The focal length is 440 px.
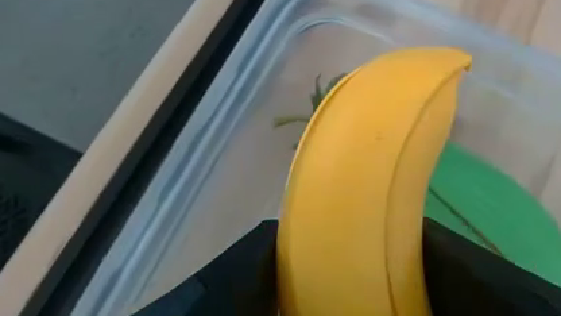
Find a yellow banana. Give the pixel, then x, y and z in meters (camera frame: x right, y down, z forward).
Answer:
(374,187), at (0.018, 0.006, 0.083)

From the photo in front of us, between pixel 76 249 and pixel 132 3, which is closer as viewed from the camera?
pixel 76 249

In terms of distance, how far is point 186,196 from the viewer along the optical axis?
14.1 centimetres

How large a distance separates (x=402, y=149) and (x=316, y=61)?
0.137 metres

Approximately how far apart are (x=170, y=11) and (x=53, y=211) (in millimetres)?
1084

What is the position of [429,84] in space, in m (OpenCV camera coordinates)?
(0.032, -0.016, 0.093)

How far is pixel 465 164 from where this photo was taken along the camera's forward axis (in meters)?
0.154

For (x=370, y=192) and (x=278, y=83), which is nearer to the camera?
(x=370, y=192)

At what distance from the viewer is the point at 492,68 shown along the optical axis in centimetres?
14.6

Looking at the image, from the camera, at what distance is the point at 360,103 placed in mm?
91

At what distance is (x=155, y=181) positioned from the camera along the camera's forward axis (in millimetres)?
132

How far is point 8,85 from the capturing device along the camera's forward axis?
3.743 feet

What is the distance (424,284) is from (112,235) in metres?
0.136

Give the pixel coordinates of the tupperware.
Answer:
[207,187]

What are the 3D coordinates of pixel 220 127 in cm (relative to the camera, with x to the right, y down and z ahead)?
(-1.9, -1.0, 14.4)

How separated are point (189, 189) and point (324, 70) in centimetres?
10.3

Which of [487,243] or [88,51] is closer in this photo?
[487,243]

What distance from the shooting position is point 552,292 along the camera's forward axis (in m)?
0.064

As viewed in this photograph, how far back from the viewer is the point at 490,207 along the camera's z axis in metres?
0.146
